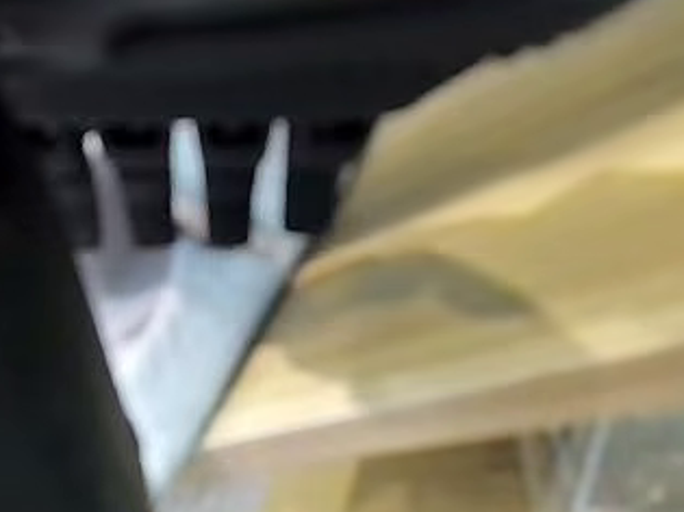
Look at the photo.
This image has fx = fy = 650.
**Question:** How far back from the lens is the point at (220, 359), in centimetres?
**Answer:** 17.9 centimetres

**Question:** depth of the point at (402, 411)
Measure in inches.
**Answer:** 5.3 inches

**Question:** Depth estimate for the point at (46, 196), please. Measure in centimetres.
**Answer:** 6.1 centimetres

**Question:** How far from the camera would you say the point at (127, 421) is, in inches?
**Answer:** 3.0 inches

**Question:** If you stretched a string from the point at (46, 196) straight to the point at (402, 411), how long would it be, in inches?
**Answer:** 3.6 inches

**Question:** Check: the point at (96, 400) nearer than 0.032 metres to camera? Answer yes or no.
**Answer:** No

